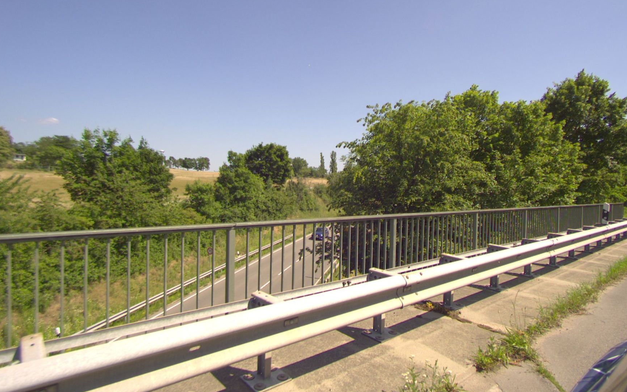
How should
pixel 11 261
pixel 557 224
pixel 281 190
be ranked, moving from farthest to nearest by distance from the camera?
pixel 281 190
pixel 11 261
pixel 557 224

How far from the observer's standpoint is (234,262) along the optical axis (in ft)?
114

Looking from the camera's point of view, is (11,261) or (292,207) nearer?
(11,261)

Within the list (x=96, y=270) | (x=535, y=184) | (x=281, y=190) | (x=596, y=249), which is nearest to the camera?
(x=596, y=249)

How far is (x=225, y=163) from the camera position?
48885 millimetres

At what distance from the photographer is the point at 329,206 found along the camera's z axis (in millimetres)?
16025

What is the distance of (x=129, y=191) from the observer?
92.7 feet

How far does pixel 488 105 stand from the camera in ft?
51.5

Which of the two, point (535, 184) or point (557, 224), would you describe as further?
point (535, 184)

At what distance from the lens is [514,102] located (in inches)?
643

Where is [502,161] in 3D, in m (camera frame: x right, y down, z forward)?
(8.31, -1.47, 15.71)

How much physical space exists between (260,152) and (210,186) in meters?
19.5

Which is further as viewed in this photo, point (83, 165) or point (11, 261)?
point (83, 165)

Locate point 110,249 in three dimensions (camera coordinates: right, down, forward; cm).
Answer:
(-1459, 372, 2581)

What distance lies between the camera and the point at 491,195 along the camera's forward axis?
14029 millimetres

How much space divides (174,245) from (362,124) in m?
25.9

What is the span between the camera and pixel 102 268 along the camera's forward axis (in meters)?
25.0

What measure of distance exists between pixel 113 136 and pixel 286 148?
1511 inches

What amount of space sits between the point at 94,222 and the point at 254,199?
25665mm

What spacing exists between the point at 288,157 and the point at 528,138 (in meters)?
51.1

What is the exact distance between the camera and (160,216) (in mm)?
30999

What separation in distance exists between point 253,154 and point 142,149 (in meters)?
28.0

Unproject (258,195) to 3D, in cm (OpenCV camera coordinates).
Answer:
(-819, -10, 5338)
